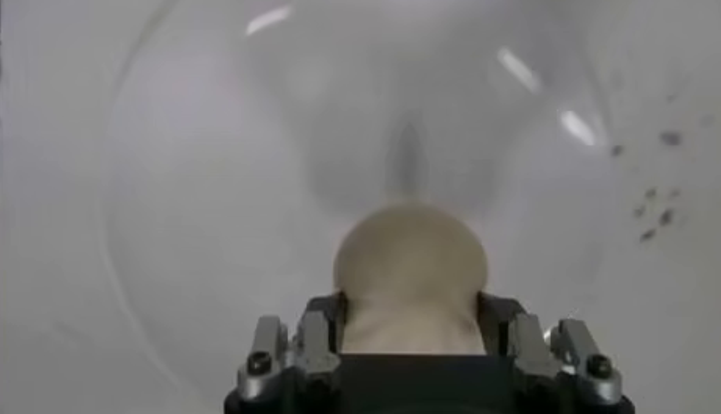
How far does the camera sit from the spot at pixel column 266, row 63? Reply in plain English.
Answer: The range from the camera to the spot at pixel column 266, row 63 is 31.8 cm.
From this vantage point, how far off is the spot at pixel column 169, row 199? Reply in plain English.
Answer: Measured from the camera, the spot at pixel column 169, row 199 is 32.4 cm away.
How far does the camera sit from the spot at pixel column 141, row 16? Reply in plain English.
Answer: The spot at pixel column 141, row 16 is at a depth of 32.0 cm.
Distance of the plate at column 196, row 130 from camera < 65 cm? Return a boolean.
Answer: True
I'm wondering how far the spot at pixel column 266, row 63 is from the plate at column 196, row 130. Reply in plain English.
Answer: The distance of the plate at column 196, row 130 from the spot at pixel column 266, row 63 is about 6.0 cm.
Tell me the distance from the viewpoint to the spot at pixel column 194, row 261. Reply in plain English.
Answer: Along the camera's viewing axis, the spot at pixel column 194, row 261 is 32.9 cm out.
Between the spot at pixel column 169, row 199 and the spot at pixel column 205, row 166, what's the distance? Reply in plain English.
Answer: The vector from the spot at pixel column 169, row 199 to the spot at pixel column 205, row 166 has a length of 3.0 cm.
Determine whether the spot at pixel column 717, row 269 is positioned at a distance of less than 50 cm from the camera. Return a boolean.
Answer: True
